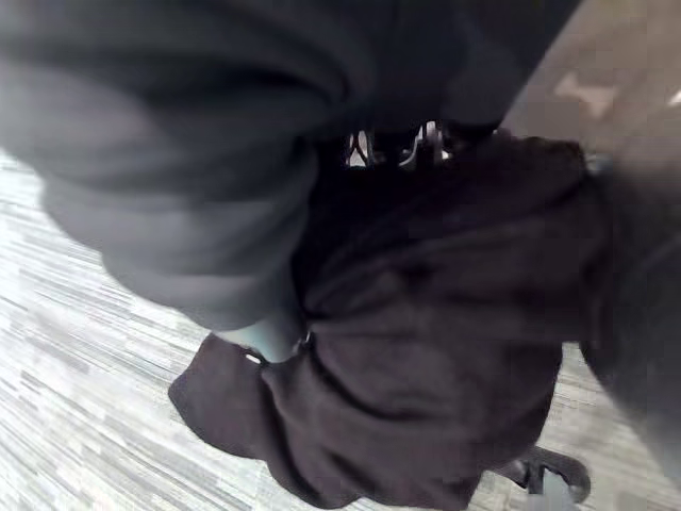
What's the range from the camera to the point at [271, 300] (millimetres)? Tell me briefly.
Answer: Seen from the camera, the point at [271, 300] lies at a depth of 83 millimetres.
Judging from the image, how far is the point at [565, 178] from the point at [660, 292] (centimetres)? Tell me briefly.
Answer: Straight-line distance, the point at [565, 178] to the point at [660, 292]: 3.6 centimetres.
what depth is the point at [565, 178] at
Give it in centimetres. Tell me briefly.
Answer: The point at [565, 178] is at a depth of 7.8 centimetres.
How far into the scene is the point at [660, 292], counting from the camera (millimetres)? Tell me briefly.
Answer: The z-distance from the camera to the point at [660, 292] is 80 millimetres.
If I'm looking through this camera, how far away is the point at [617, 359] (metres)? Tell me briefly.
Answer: The point at [617, 359] lies at roughly 0.091 metres from the camera.
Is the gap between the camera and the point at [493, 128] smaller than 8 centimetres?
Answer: No.
